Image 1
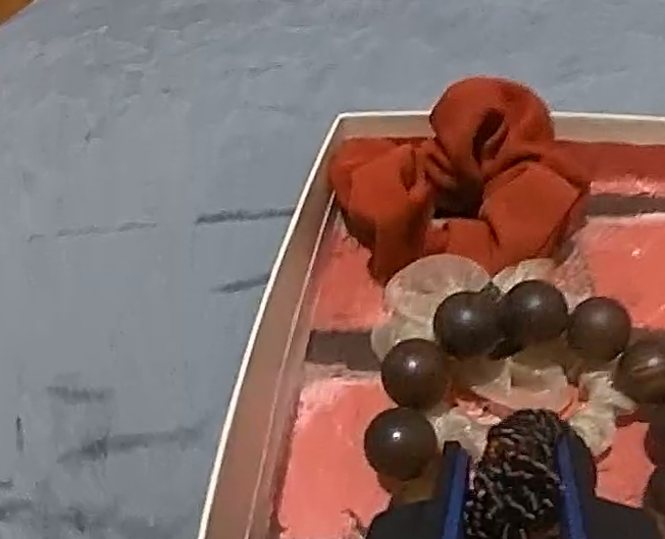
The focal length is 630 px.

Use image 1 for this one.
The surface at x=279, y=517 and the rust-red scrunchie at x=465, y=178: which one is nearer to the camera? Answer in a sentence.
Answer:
That would be the surface at x=279, y=517.
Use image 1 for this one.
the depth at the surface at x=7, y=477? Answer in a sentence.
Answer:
It's 19.0 centimetres away.
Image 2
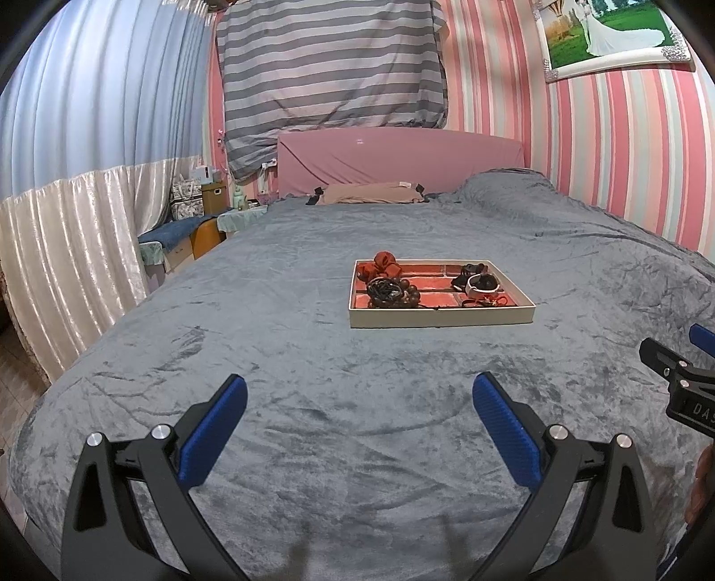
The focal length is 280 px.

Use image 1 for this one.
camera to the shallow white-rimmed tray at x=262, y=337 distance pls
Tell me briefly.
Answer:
Somewhere near 17.7 centimetres.
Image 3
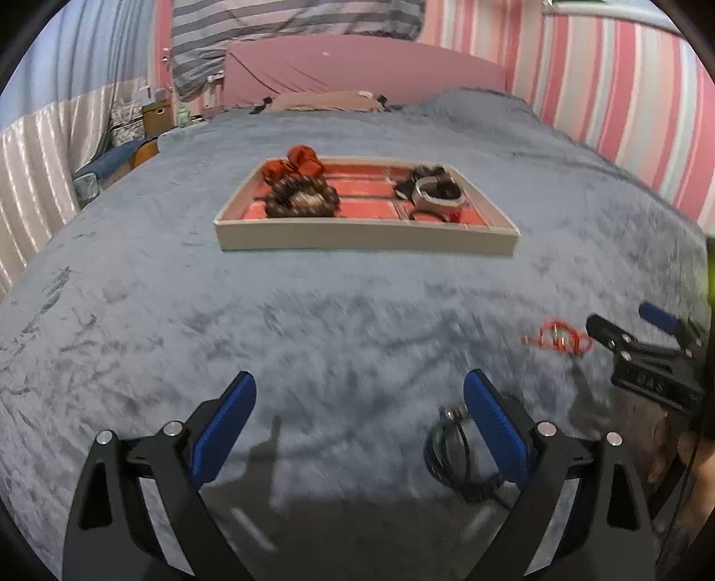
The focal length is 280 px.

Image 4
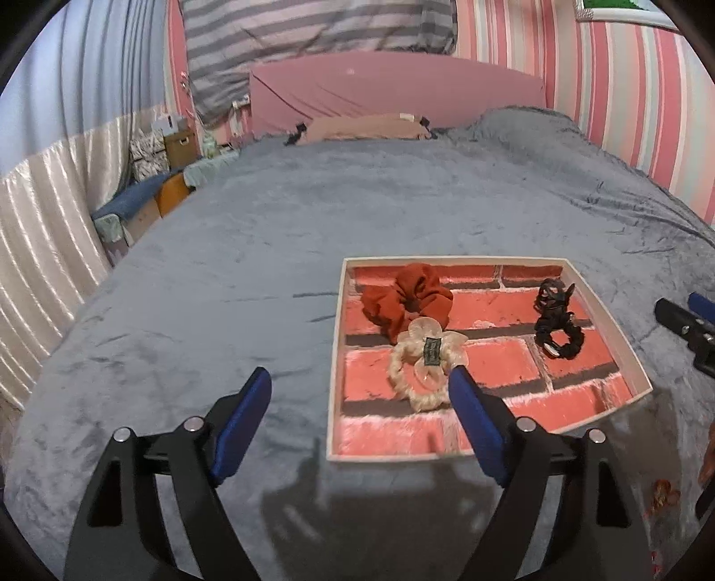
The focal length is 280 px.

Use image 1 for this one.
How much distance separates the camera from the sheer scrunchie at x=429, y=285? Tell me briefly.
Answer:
Approximately 19.0 centimetres.
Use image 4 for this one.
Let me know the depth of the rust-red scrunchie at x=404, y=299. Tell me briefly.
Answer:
Roughly 27.3 centimetres.
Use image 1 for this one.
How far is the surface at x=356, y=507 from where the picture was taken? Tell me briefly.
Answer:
About 16.4 centimetres from the camera.
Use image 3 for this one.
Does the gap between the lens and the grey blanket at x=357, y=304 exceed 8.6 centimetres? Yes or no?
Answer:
Yes.
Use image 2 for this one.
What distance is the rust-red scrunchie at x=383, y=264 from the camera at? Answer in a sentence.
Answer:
I'd estimate 59.4 centimetres.
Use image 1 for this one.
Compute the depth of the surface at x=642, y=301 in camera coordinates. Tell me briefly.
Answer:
20.3 centimetres from the camera.
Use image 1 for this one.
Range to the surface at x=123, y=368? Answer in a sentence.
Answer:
The camera is 22.0 centimetres from the surface at x=123, y=368.
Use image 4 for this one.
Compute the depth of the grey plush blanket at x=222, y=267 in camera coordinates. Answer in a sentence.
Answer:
It's about 39.2 centimetres away.
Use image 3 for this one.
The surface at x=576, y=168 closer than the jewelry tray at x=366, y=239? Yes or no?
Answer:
No.
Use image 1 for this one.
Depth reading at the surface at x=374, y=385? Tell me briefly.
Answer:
Maybe 19.5 centimetres.
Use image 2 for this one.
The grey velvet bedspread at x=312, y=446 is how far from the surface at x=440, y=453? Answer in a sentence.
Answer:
It comes to 12.8 centimetres.
